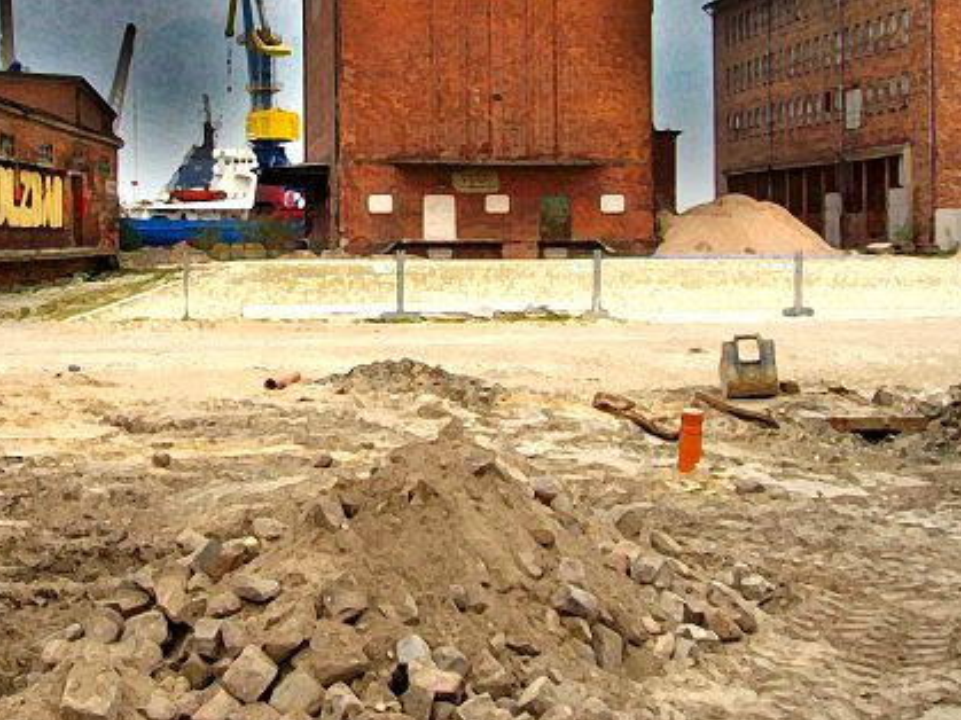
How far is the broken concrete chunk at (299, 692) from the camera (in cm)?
460.5
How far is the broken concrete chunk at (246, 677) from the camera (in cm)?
466.4
